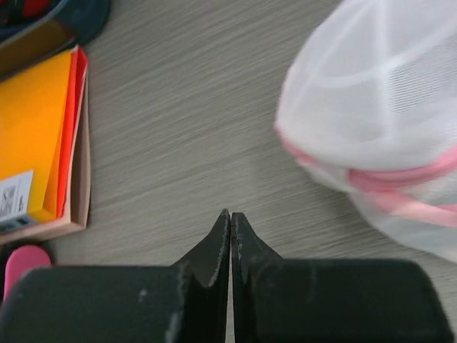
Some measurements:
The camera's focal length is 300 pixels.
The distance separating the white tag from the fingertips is 31.5 centimetres.
